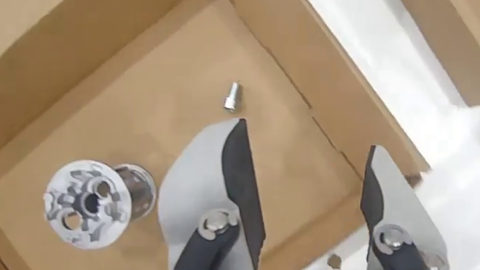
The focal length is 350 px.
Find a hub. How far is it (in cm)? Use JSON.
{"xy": [87, 205], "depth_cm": 23.0}
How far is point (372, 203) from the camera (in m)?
0.114
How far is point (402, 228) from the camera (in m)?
0.098
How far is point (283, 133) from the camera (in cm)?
27.8
